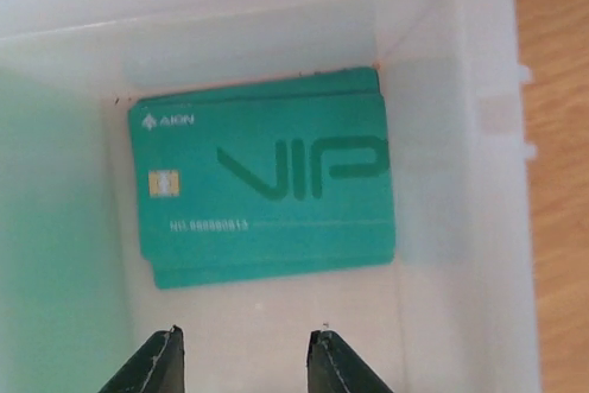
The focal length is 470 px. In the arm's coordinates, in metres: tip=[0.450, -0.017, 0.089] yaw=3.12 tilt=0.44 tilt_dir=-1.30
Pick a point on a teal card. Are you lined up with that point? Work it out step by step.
Teal card: at (265, 176)
Spot straight below the gripper: (273, 279)
Gap right in the image ~ -0.002 m
Gap up in the image ~ 0.037 m
Image right, in the arm's axes = (cos(yaw), sin(yaw)) = (cos(3.12), sin(3.12)) = (-1.000, 0.022)
Image up, in the arm's axes = (-sin(yaw), cos(yaw)) = (-0.022, -1.000)
Move = gap right * image right + gap up * image up = -0.002 * (-1.000, 0.022) + 0.037 * (-0.022, -1.000) = (0.001, -0.037) m
Target = tip + move = (0.450, -0.017) + (0.001, -0.037) = (0.451, -0.054) m
Distance to move = sqrt(0.001**2 + (-0.037)**2) = 0.037 m
Lined up (within 0.02 m)? 0.037 >= 0.02, so no
